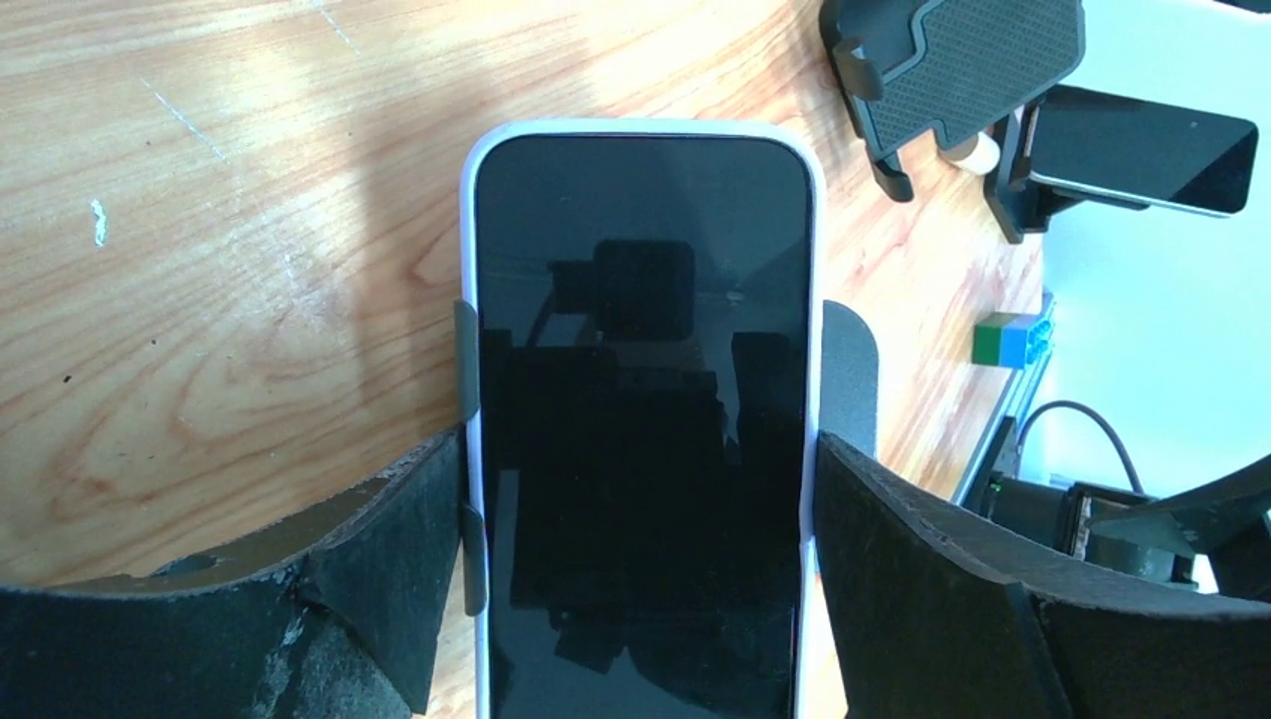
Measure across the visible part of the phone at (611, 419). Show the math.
Real size ≈ 7.4 cm
Endpoints: (469, 419), (816, 419)
Apparent size = 816 - 469 = 347 px
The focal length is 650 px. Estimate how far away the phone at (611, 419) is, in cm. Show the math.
Depth = focal length * real size / apparent size = 650 * 7.4 / 347 = 13.9 cm
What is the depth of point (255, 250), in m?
0.125
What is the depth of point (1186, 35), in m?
0.550
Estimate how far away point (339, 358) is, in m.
0.140
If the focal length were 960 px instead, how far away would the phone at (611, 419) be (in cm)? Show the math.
Depth = focal length * real size / apparent size = 960 * 7.4 / 347 = 20.5 cm
